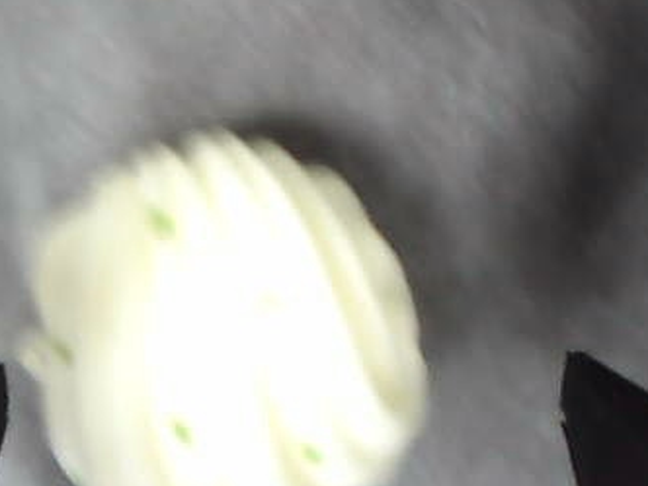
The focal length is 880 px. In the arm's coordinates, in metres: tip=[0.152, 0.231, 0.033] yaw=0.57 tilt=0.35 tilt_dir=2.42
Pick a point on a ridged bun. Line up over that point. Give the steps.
Ridged bun: pixel (227, 375)
Spot straight below the gripper: (292, 386)
Gap right in the picture ≈ -0.007 m
Gap up in the picture ≈ 0.004 m
Picture right, in the arm's axes = (cos(yaw), sin(yaw)) = (cos(0.57), sin(0.57)) = (0.842, 0.540)
Picture up, in the arm's axes = (-sin(yaw), cos(yaw)) = (-0.540, 0.842)
Move = gap right * picture right + gap up * picture up = -0.007 * (0.842, 0.540) + 0.004 * (-0.540, 0.842) = (-0.008, 0.000) m
New position = tip + move = (0.152, 0.231) + (-0.008, 0.000) = (0.144, 0.231) m
Distance to move = sqrt((-0.008)^2 + 0.000^2) = 0.008 m
Lined up to begin with (within 0.02 m)? 0.008 < 0.02, so yes
